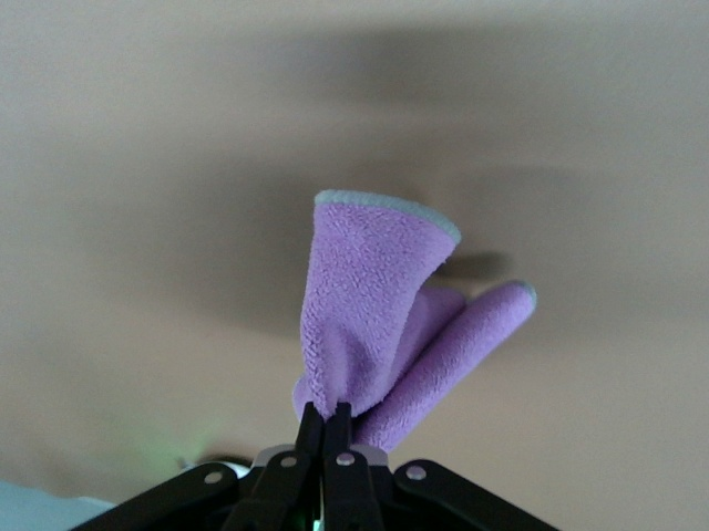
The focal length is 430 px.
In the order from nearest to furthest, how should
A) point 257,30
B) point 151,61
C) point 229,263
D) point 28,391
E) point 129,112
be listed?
point 257,30 → point 151,61 → point 129,112 → point 229,263 → point 28,391

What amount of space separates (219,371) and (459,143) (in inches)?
11.56

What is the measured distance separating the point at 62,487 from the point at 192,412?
446 mm

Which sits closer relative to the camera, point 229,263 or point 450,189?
point 450,189

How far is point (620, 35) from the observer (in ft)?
0.586

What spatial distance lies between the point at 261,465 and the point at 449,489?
0.176 feet

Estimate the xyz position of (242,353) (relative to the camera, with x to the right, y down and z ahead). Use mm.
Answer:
(-99, 74, 368)

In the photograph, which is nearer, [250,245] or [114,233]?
[250,245]

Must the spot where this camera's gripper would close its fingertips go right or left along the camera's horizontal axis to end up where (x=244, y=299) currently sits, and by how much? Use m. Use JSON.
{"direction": "left", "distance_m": 0.076}

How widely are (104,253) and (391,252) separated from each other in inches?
11.19

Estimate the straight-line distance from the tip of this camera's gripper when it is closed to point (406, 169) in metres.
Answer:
0.140

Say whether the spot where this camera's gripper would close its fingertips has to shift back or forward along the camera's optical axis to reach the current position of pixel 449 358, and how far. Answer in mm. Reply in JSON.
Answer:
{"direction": "forward", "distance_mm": 31}

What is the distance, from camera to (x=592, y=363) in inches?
10.83

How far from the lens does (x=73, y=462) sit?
2.023ft

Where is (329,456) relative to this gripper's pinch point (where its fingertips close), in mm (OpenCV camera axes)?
(3, -6, -44)

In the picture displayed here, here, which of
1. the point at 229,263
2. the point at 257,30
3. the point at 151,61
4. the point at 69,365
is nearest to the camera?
the point at 257,30

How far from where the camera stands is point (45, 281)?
0.387m

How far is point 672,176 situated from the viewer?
0.203 m

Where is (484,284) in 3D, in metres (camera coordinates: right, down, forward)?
(0.078, 0.011, 0.264)

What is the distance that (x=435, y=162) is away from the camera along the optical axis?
230mm

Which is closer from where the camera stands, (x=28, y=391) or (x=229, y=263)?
(x=229, y=263)

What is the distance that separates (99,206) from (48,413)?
38.4 centimetres

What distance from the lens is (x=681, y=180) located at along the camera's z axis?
20.3 cm

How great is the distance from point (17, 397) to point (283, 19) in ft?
1.949

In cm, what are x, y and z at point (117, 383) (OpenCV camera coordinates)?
(-25.5, 12.4, 45.4)

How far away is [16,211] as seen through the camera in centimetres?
34.4

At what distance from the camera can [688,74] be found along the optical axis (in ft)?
0.590
